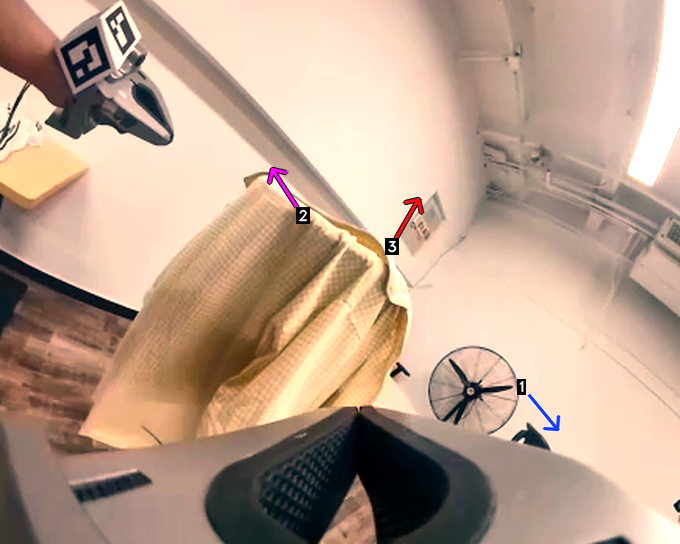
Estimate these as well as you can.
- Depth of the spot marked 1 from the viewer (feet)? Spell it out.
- Five feet
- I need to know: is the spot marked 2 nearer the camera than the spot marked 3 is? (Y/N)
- Y
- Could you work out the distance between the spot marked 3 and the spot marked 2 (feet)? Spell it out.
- Four feet
